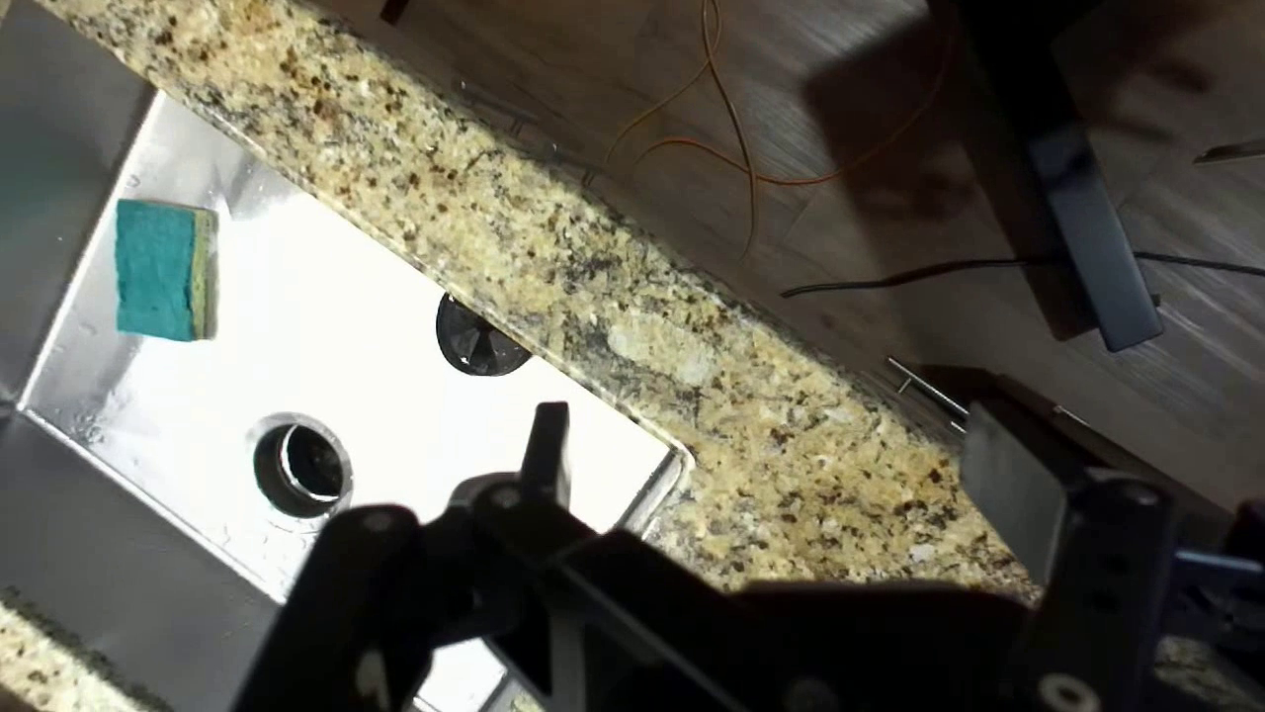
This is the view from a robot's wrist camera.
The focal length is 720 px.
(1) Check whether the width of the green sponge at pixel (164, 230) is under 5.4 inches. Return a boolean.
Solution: true
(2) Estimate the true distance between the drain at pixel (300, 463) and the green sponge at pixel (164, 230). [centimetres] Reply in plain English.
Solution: The green sponge at pixel (164, 230) lies at a distance from the drain at pixel (300, 463) of about 22.7 centimetres.
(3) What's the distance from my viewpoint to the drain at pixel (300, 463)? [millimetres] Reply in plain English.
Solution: From the lens, the drain at pixel (300, 463) is about 664 millimetres away.
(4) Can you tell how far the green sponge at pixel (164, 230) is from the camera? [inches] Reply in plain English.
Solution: The depth of the green sponge at pixel (164, 230) is 23.5 inches.
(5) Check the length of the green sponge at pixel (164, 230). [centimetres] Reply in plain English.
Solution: The span of the green sponge at pixel (164, 230) along its longest direction is 11.0 centimetres.
